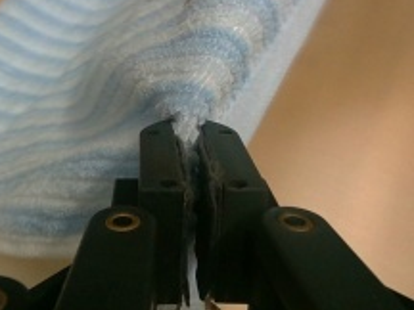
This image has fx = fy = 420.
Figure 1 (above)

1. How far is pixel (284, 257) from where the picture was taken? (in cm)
6.7
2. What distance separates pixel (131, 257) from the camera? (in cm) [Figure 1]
6.4
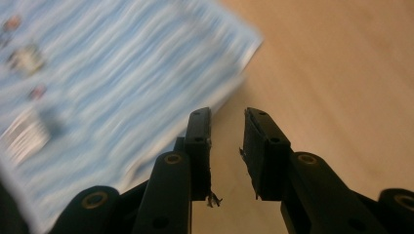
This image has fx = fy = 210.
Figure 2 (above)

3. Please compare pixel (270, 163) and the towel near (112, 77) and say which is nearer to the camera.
pixel (270, 163)
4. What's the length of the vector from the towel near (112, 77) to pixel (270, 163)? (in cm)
15.4
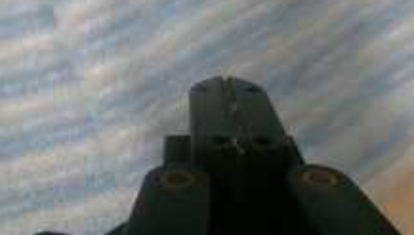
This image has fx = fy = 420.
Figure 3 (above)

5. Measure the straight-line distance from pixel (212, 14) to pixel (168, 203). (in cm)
8.6
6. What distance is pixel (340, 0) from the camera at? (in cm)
14.2
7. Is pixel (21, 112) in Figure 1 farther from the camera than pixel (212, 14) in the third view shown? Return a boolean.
true
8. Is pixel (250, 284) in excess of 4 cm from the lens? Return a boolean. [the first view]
true
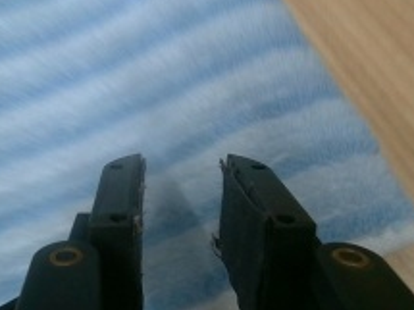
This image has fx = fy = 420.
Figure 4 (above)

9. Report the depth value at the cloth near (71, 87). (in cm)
15.6
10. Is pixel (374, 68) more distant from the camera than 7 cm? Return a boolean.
true
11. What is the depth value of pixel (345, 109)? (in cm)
15.7
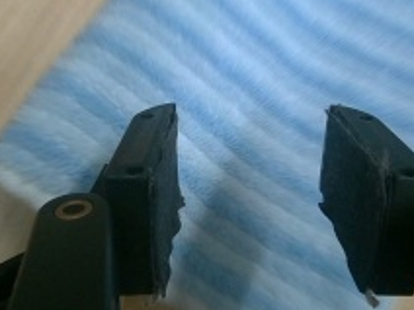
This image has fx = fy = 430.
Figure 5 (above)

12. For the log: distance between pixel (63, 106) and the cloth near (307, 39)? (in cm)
10.0
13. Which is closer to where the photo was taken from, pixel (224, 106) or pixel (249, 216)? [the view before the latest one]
pixel (249, 216)
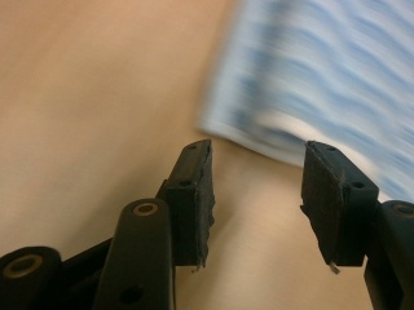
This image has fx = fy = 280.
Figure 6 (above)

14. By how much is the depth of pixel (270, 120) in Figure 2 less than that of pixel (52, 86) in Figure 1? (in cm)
20.6
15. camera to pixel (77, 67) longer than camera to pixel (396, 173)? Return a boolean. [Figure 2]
false
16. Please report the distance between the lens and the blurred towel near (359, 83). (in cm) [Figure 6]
17.4
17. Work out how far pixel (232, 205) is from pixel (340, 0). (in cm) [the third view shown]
9.2
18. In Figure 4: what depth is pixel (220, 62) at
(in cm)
15.8
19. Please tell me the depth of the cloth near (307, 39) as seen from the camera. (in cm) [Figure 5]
16.9
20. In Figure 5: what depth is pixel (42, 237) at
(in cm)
6.6
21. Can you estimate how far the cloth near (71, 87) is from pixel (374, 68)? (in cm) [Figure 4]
11.2
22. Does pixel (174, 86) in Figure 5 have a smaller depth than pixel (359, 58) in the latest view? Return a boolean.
true
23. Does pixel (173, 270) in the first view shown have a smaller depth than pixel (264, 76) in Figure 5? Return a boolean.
true
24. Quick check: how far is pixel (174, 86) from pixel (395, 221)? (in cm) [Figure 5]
8.8
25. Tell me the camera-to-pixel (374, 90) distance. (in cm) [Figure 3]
14.5
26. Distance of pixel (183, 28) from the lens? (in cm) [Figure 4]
16.2
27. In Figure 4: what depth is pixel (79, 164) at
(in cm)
14.1
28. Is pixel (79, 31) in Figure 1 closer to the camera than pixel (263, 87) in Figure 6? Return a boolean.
false
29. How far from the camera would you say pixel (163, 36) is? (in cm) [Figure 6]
16.4
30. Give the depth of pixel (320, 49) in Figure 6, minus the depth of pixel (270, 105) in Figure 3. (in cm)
8.2
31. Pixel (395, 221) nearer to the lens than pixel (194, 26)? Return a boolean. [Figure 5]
true
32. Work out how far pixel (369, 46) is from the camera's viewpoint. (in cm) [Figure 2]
22.3
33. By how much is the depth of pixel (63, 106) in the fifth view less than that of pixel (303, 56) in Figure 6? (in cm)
4.8
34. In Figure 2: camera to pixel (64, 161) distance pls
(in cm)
16.6
